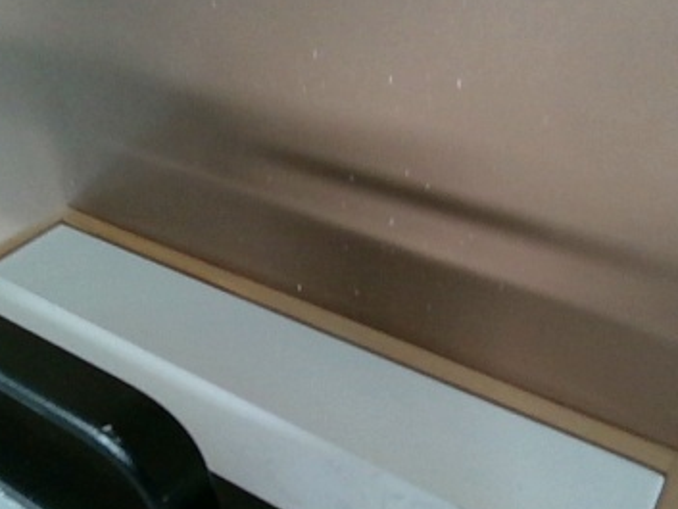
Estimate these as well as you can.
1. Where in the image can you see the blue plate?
There isn't a blue plate in this view.
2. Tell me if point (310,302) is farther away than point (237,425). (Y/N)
Y
